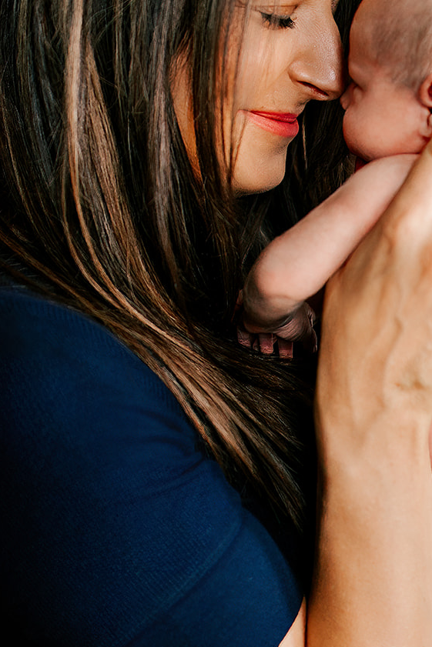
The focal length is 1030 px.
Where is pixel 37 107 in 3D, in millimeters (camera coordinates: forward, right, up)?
(790, -136, 165)

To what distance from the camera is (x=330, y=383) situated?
0.76 meters

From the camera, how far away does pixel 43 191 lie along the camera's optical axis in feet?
2.60

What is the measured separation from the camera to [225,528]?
0.66 meters

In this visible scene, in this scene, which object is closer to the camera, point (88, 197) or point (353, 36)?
point (88, 197)

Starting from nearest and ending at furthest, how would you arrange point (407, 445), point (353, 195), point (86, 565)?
1. point (86, 565)
2. point (407, 445)
3. point (353, 195)

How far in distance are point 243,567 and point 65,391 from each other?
161 mm

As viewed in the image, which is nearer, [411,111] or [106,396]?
[106,396]

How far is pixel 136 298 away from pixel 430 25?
0.39 metres

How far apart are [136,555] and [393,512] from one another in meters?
0.19

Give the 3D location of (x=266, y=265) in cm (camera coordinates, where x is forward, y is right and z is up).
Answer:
(88, 4, 5)

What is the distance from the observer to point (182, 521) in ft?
2.09

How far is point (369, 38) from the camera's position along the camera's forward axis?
0.99 metres

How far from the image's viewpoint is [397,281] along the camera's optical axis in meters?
0.75

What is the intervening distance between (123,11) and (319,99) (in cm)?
30

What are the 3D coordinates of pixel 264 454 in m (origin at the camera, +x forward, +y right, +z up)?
(0.81, 0.04, -0.10)

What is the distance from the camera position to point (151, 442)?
650 millimetres

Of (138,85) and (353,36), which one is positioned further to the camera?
(353,36)

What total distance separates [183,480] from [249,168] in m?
0.37

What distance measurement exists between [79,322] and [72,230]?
0.42 ft

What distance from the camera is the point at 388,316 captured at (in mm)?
750

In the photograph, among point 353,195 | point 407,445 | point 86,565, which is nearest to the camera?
point 86,565

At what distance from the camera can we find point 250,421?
0.81m
